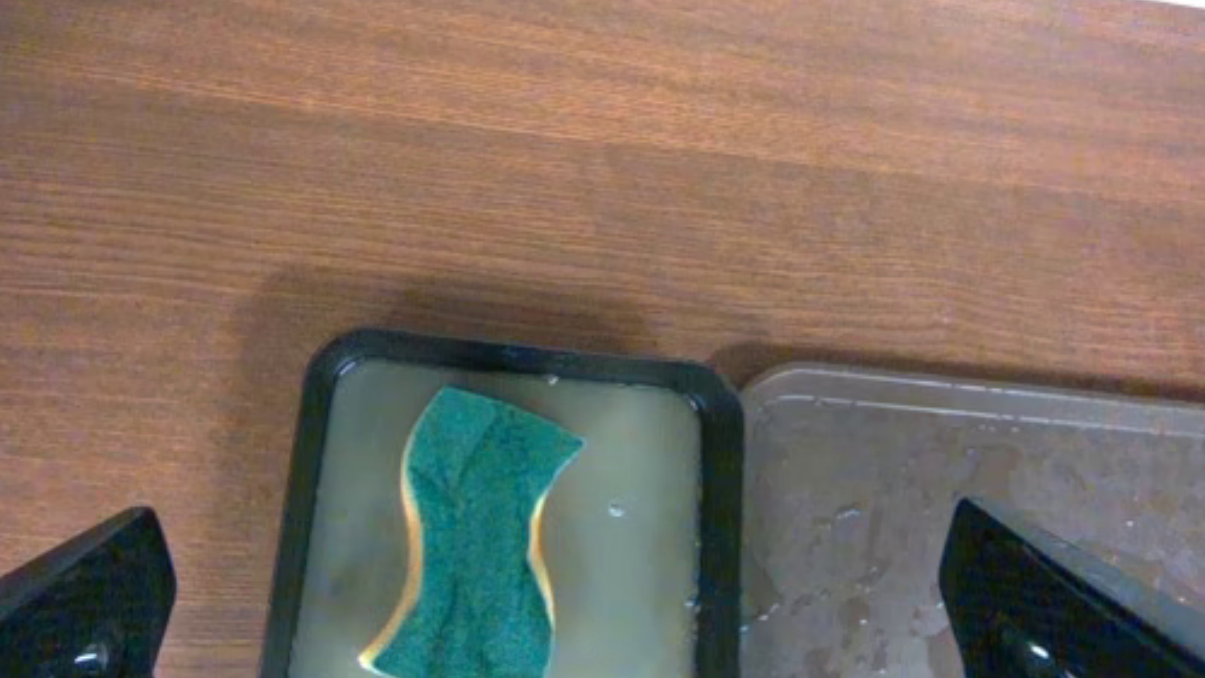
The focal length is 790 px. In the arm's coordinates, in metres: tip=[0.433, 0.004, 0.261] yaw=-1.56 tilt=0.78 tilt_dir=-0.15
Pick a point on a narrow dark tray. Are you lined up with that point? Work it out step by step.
Narrow dark tray: pixel (402, 348)
Spot straight below the gripper: (467, 530)
Gap right in the picture ≈ -0.032 m
Gap up in the picture ≈ 0.077 m
Picture right, in the arm's axes = (cos(yaw), sin(yaw)) = (cos(-1.56), sin(-1.56)) = (0.011, -1.000)
Picture up, in the arm's axes = (-sin(yaw), cos(yaw)) = (1.000, 0.011)
Move = gap right × picture right + gap up × picture up = -0.032 × (0.011, -1.000) + 0.077 × (1.000, 0.011) = (0.077, 0.033) m
Goal = tip + move = (0.433, 0.004) + (0.077, 0.033) = (0.510, 0.037) m
Distance to move = √(0.077² + 0.033²) = 0.084 m
Lined up (within 0.02 m)? 0.084 ≥ 0.02, so no
